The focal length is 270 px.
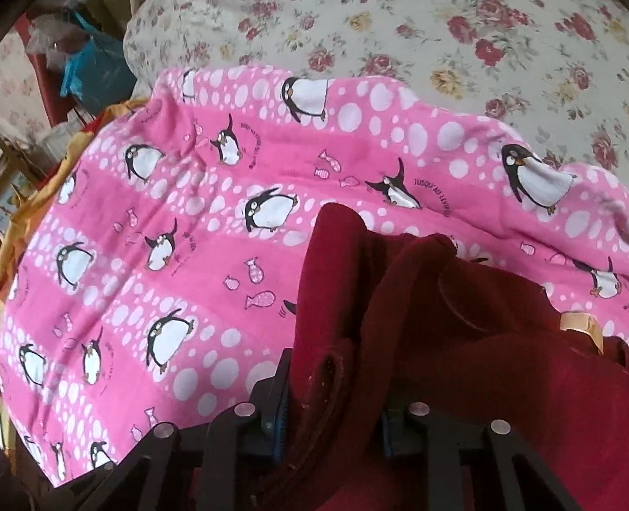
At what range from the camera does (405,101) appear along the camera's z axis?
163mm

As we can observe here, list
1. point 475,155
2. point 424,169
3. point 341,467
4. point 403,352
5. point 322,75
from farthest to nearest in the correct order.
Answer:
point 322,75 > point 424,169 > point 475,155 > point 403,352 > point 341,467

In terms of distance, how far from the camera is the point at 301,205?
0.777 ft

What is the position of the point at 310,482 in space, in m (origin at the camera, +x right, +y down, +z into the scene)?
(-0.002, 0.064, 0.058)

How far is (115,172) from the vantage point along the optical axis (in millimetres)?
246

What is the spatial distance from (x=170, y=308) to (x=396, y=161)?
213 mm

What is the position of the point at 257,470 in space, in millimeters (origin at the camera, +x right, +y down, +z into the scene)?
(-17, 61, 59)

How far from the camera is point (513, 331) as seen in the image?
0.116 meters

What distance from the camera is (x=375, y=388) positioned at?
75 mm

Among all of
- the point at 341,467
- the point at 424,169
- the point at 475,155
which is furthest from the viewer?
the point at 424,169

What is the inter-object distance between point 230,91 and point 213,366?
0.262 meters

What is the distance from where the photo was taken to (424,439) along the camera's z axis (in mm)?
58

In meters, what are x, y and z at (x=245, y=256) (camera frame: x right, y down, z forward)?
(-0.055, 0.000, 0.214)

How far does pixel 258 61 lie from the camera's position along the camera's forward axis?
0.237 meters

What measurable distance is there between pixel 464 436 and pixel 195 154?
1.112 ft

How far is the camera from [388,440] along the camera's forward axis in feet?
0.201

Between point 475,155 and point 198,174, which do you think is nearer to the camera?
point 475,155

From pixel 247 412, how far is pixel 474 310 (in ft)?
0.402

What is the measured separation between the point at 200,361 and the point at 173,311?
0.058 m

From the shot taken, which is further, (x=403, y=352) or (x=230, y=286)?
(x=230, y=286)

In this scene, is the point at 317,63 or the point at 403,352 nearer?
the point at 403,352

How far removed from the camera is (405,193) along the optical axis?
0.670 feet

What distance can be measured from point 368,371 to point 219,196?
0.240 m
